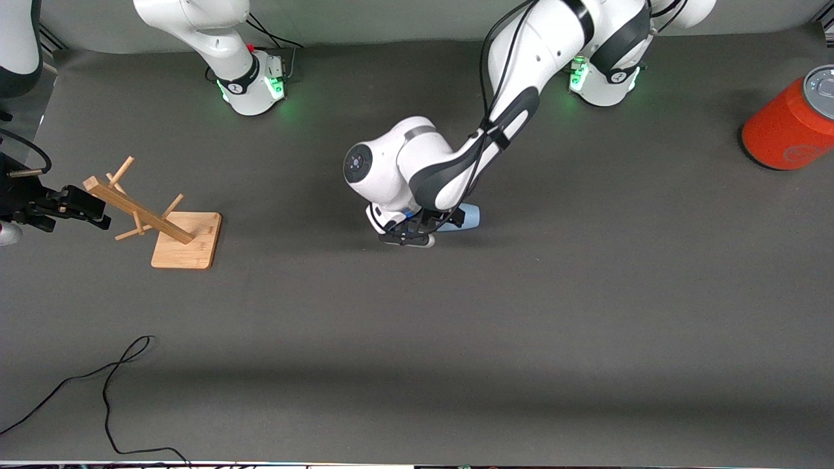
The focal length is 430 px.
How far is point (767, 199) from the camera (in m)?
1.10
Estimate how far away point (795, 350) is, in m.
0.97
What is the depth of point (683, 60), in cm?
127.3
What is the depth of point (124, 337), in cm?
105.0
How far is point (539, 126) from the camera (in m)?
1.21
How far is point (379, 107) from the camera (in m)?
1.25
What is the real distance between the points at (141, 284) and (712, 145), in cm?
157.2
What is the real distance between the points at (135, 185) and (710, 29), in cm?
176.1
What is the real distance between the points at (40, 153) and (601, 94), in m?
1.65
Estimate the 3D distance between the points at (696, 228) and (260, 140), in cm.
120.6
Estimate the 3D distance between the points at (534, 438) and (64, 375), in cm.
112.1
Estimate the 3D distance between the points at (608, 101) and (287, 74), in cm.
94.9
